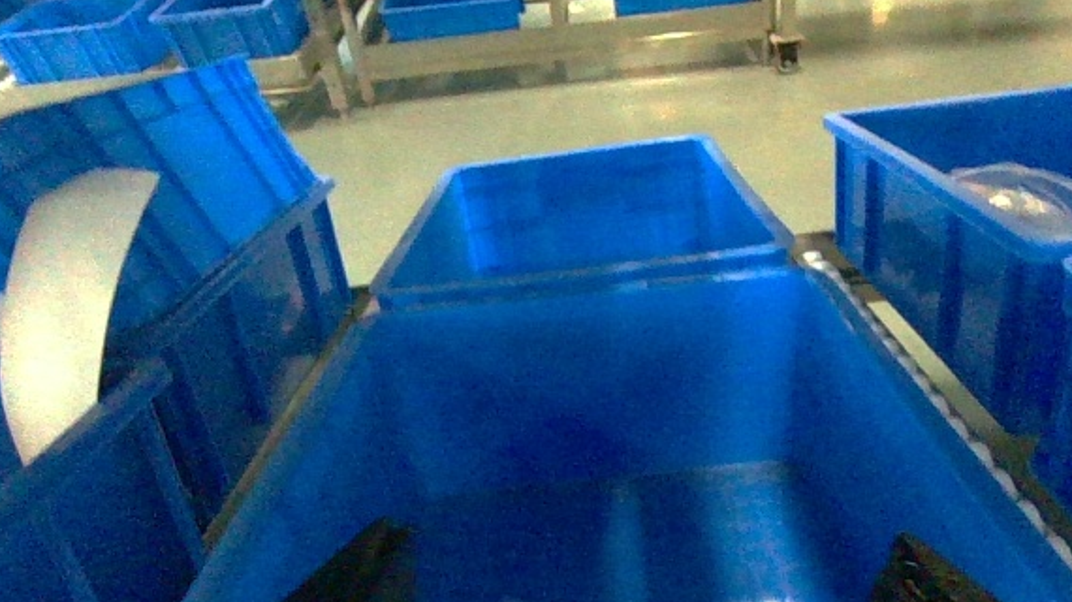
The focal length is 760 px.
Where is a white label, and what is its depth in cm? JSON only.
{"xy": [57, 309], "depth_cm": 47.2}
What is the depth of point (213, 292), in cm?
61.9
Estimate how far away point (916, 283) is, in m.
0.728
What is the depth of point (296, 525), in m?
0.371
